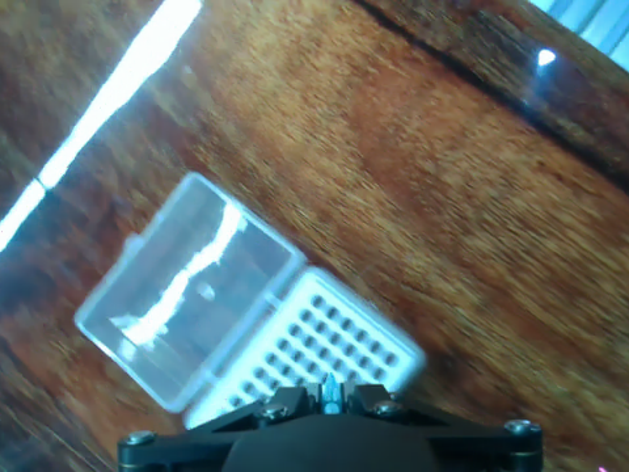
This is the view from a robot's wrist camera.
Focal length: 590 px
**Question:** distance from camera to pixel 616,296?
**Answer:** Approximately 14.6 in.

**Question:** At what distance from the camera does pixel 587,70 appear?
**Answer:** Somewhere near 14.6 in.

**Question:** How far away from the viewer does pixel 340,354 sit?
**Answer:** 13.2 in from the camera.

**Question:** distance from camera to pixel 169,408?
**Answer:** About 15.9 in.

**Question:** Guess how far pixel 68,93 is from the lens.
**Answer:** It's about 16.1 in away.

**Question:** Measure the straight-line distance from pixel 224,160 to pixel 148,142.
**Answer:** It comes to 2.1 in.

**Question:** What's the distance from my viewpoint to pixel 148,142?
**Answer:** Estimated at 15.9 in.

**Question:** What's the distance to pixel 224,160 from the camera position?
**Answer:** 15.7 in from the camera.

